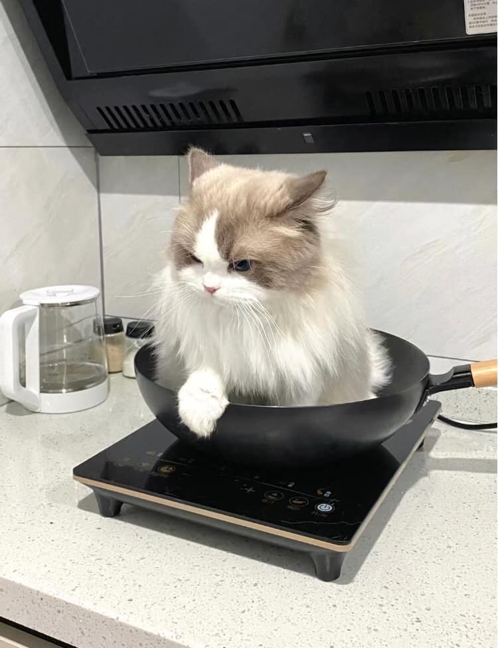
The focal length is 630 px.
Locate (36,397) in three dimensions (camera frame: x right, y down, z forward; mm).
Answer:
(-442, 153, 1303)

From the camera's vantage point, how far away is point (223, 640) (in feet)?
2.23

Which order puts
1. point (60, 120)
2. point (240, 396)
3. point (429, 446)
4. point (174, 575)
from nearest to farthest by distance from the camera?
point (174, 575) < point (240, 396) < point (429, 446) < point (60, 120)

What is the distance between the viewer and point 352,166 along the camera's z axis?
1343 mm

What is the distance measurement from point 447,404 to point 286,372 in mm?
613

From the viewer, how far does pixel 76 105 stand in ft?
4.65

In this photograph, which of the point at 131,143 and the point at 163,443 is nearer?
the point at 163,443

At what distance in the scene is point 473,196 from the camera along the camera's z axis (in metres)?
1.26

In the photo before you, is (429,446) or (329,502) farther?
(429,446)

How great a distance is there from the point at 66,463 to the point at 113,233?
72 centimetres

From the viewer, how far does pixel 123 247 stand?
1632 millimetres

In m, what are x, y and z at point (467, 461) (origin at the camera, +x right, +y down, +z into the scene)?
(0.39, 0.25, 1.12)

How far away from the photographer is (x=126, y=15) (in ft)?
3.94

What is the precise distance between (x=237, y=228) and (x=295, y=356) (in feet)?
0.66

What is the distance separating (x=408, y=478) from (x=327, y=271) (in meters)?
0.40

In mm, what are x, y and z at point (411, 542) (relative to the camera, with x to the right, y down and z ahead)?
(227, 305, 875)

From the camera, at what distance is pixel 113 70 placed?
1.30m

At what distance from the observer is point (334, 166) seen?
1.36m

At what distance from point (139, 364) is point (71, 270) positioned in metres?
0.57

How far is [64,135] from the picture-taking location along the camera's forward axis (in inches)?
58.8

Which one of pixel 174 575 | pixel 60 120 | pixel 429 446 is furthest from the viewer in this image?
pixel 60 120

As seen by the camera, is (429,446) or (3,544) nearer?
(3,544)

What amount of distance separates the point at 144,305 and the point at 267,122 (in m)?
0.61
